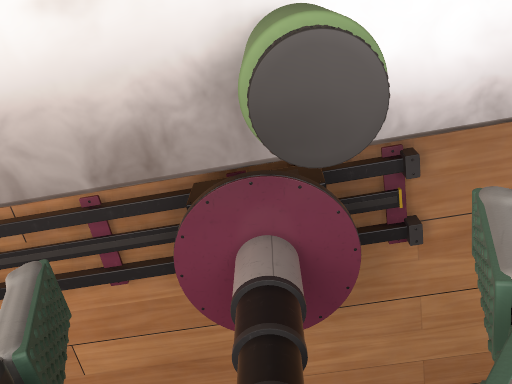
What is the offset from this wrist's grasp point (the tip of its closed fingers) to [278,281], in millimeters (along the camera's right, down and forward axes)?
(45, 164, 808)

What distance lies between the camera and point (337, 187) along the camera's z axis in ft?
4.49

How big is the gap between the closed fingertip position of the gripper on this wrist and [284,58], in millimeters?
149

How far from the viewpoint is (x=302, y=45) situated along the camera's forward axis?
0.870 feet

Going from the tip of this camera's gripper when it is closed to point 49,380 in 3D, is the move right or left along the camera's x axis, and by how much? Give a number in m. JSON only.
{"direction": "left", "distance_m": 0.056}

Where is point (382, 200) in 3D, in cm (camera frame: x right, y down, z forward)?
(36.8, 2.5, 135.3)

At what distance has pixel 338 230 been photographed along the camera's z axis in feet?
3.71

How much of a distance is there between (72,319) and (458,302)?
1.29 m

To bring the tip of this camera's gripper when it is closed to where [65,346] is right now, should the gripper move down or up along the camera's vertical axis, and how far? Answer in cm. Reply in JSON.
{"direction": "down", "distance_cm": 2.8}

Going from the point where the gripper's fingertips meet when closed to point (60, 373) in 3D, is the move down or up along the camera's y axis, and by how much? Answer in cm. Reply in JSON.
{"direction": "down", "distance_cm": 3.1}

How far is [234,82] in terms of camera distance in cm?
43.3

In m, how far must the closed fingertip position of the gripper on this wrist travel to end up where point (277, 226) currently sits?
0.97

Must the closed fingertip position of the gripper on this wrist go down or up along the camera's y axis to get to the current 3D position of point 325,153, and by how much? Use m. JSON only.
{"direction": "up", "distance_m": 0.045}

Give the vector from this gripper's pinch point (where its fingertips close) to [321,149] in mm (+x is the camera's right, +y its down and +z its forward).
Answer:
(40, -48, 134)

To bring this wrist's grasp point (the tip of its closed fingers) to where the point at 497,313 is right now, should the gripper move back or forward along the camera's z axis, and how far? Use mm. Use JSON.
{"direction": "back", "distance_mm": 49}

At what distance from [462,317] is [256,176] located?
956mm

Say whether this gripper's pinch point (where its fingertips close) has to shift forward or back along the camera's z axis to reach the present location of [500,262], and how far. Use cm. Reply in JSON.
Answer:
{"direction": "back", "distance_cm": 4.7}

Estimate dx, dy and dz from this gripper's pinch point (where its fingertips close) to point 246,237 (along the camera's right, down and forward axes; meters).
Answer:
(-0.024, 0.090, 0.985)

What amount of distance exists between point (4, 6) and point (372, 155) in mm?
1074

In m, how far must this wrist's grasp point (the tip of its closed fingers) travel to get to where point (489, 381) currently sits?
0.09
